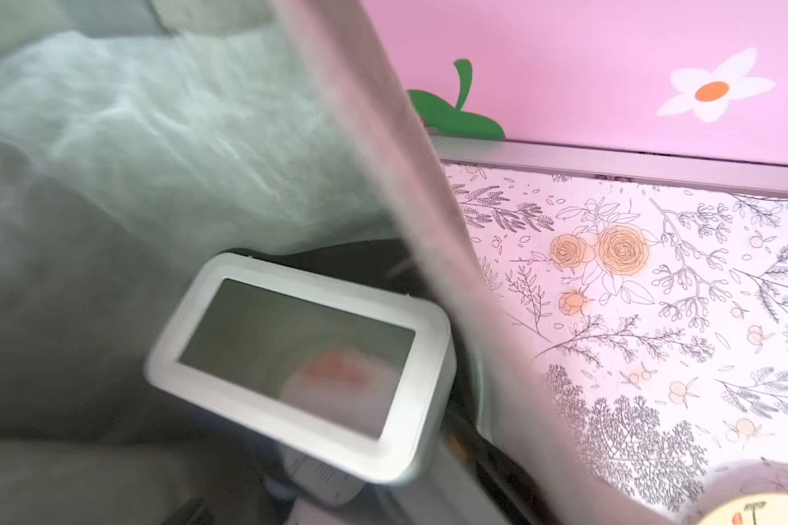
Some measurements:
Input: Moving the grey cloth seen at (37,202) toward the alarm clock seen at (299,364): is that a move to the left or to the right in this view?
Output: right
Input: If the gripper were moved 0.05 metres forward, would its fingertips stop short of the alarm clock seen at (299,364)? Return a boolean.
Output: true
Input: vertically in the picture, does the grey cloth seen at (37,202) go down or up to reach the alarm clock seen at (299,364)?
Output: down
